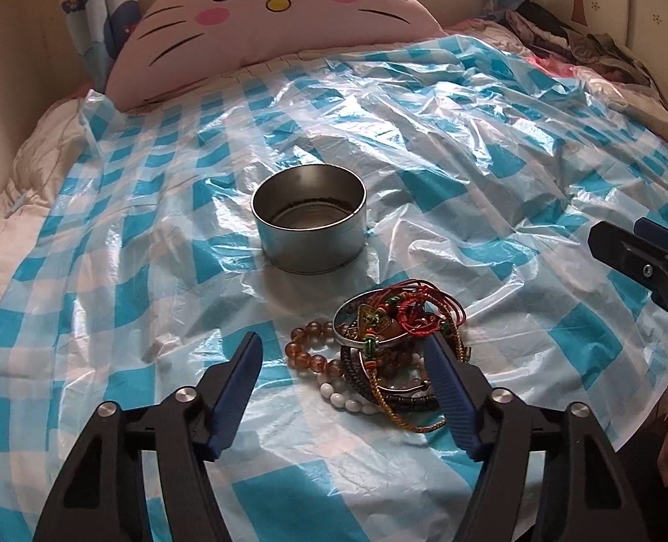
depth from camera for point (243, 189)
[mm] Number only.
317
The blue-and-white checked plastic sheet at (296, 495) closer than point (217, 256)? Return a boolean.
true
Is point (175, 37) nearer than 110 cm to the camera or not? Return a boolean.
true
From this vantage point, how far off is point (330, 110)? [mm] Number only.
441
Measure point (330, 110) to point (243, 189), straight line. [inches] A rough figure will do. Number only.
9
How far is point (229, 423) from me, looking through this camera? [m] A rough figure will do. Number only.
0.08
